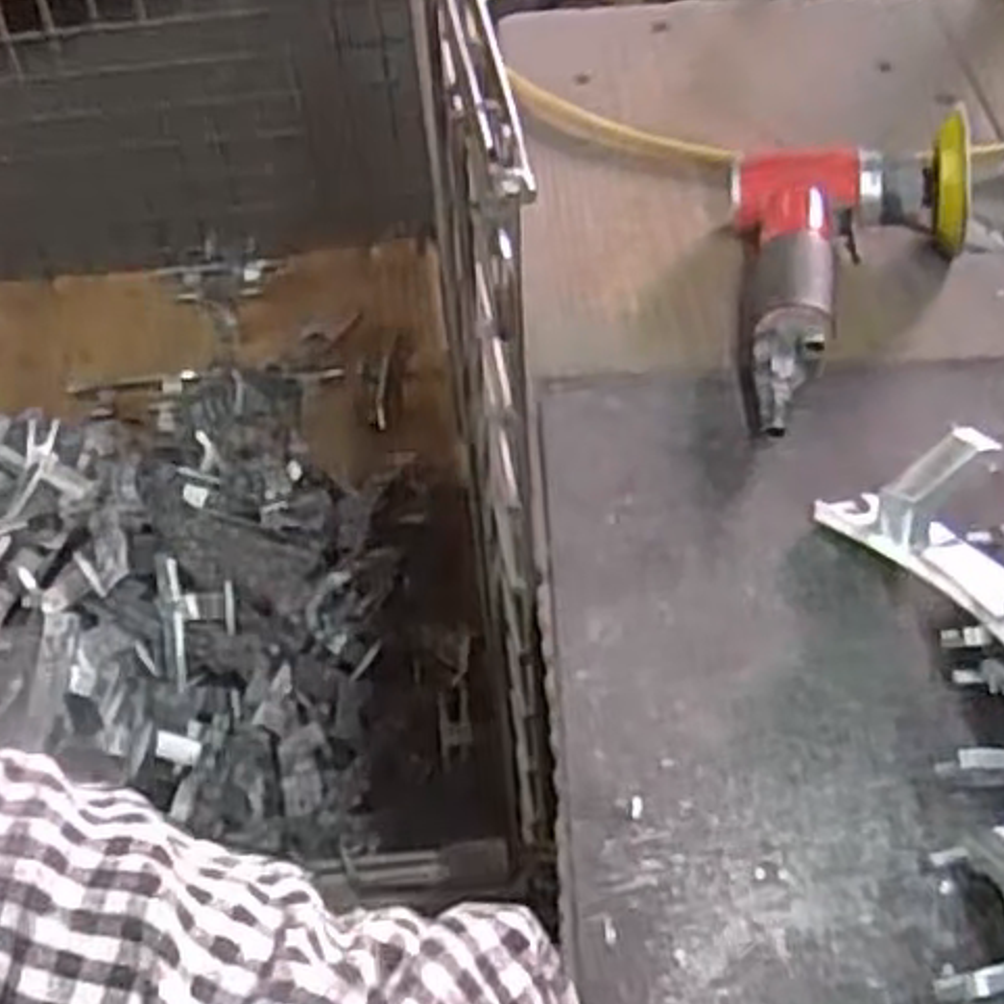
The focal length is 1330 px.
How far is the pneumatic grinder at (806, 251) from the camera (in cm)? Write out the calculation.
Endpoints: (782, 151), (782, 436)
True span ≈ 13.5 cm
Apparent span = 436 - 151 = 285 px
Depth = focal length · true span / apparent span = 1330 · 13.5 / 285 = 63.0 cm
